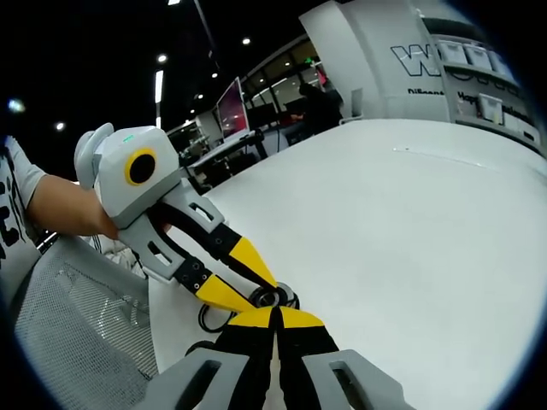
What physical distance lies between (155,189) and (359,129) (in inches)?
31.46

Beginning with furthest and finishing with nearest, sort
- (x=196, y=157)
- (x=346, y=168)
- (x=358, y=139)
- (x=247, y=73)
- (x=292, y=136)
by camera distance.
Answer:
(x=247, y=73) > (x=292, y=136) > (x=196, y=157) > (x=358, y=139) > (x=346, y=168)

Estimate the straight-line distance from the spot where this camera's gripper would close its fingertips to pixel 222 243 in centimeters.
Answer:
6.2

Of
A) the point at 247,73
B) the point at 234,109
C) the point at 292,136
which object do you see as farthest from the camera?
the point at 247,73

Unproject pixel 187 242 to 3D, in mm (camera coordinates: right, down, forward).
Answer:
(-168, 49, 314)

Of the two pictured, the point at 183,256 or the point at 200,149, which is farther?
the point at 200,149

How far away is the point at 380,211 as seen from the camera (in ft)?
0.659

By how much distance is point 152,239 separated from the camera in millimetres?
114

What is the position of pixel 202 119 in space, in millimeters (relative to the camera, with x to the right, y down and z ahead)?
(-2088, -2797, 4356)

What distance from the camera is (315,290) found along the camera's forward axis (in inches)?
5.78

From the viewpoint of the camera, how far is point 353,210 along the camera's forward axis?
222 millimetres

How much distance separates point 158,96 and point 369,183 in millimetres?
3763

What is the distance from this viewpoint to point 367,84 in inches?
56.45

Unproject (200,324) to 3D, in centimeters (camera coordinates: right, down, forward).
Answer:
(-7.5, 10.8, 14.7)

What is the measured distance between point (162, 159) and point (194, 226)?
0.065 meters

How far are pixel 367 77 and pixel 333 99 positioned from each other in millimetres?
552

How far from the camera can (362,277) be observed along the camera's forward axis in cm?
13.9

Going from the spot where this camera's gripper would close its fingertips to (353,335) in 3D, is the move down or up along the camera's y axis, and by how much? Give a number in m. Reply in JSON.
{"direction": "down", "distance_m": 0.024}

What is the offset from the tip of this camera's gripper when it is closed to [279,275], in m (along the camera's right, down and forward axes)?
(-0.001, -0.001, 0.052)

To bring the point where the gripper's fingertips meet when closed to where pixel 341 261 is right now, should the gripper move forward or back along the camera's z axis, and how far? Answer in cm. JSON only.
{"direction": "forward", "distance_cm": 3.8}

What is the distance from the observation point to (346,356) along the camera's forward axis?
0.048 meters

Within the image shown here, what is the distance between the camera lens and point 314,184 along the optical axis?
0.325m

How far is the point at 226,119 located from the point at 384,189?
773 mm

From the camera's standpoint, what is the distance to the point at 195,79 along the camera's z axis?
8.829ft

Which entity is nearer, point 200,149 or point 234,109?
point 234,109

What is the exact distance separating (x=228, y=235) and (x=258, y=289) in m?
0.053

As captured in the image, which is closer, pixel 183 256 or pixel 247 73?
pixel 183 256
